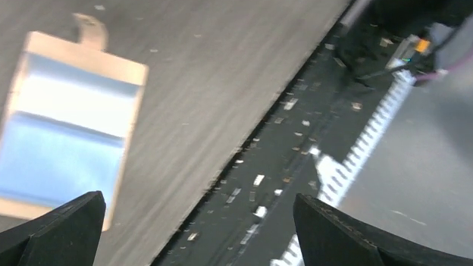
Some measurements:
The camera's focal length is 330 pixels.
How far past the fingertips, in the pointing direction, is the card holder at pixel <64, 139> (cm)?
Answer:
Approximately 11.0cm
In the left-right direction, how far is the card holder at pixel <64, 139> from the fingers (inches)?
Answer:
Left: 4.5in
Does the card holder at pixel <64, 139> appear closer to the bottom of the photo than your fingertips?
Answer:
No
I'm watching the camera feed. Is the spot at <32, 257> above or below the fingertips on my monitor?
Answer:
Below
